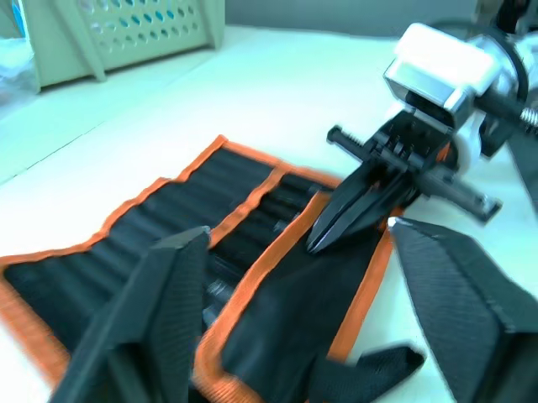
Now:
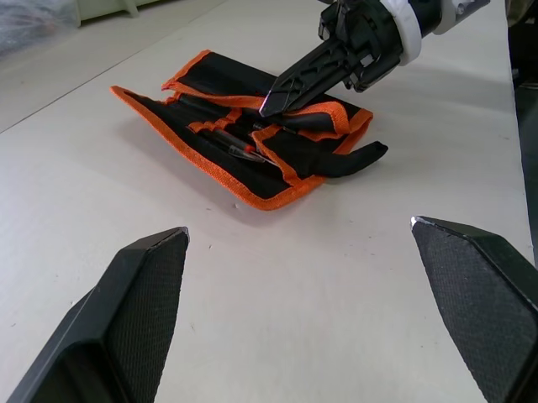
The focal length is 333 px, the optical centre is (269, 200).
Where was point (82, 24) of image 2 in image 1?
[42, 91]
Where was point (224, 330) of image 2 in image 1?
out of view
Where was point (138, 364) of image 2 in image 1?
on the gripper
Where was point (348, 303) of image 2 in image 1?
out of view
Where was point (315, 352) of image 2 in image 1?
out of view
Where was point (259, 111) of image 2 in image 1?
moved
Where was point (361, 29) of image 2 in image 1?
moved
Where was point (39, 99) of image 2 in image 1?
out of view
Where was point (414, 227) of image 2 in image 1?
on the gripper
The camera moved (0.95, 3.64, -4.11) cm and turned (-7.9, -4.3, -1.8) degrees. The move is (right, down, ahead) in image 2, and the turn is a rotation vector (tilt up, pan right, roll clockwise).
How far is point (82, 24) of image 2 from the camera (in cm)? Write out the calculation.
Same point in image 1: (42, 91)
Lens distortion: small
Without the rotation = (42, 91) rotated by (7.9, 4.3, 1.8) degrees = (70, 37)
Parallax in y = 37 − 24 = 13 px
Pixels from centre = 37 − 200 = -163 px
Depth = (focal length × move down − pixels from centre × move ahead) / parallax = (333 × 3.64 − (-163) × (-4.11)) / 13 = (1212.12 − 669.93) / 13 = 542.19 / 13 = 41.7 cm
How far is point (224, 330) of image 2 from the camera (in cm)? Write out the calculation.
Same point in image 1: out of view, so can't triangulate
Depth ≈ 14.4 cm
